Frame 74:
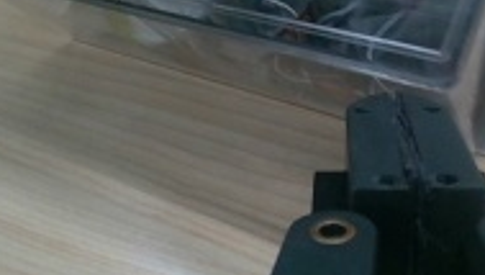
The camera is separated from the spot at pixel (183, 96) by thirty centimetres.
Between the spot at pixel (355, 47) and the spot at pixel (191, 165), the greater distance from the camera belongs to the spot at pixel (191, 165).
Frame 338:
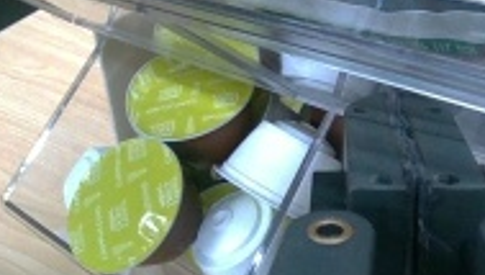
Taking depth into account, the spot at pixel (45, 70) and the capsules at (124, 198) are thirty-two centimetres apart.
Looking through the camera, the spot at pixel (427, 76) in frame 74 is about fifteen centimetres away.
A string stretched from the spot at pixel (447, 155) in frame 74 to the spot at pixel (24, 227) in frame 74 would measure twenty-two centimetres.
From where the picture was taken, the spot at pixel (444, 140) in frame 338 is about nine centimetres away.
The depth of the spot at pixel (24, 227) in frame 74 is twenty-six centimetres.
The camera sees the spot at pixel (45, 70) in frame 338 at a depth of fifty-one centimetres.
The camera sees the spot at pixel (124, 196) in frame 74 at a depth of twenty-six centimetres.
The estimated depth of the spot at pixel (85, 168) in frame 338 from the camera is twenty-seven centimetres.
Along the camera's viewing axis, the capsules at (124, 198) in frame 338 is twenty-two centimetres out.
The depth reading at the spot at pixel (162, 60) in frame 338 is twenty-seven centimetres.
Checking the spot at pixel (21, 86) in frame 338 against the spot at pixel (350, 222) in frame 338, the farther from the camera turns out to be the spot at pixel (21, 86) in frame 338.
